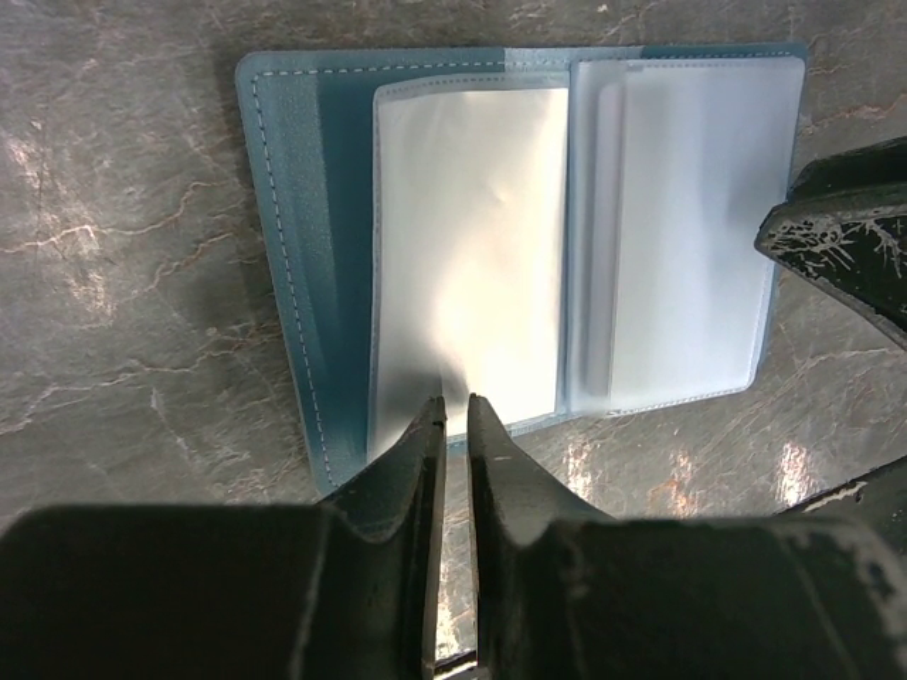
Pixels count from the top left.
Q: lateral offset of the blue card holder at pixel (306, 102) from the end effector's fingertips. Measure in inches. Reply in plain English.
Answer: For the blue card holder: 1.2 inches left.
Forward distance along the gripper's axis, fingertips to the blue card holder, in inches? Reply in plain English.
Answer: 1.3 inches or so.
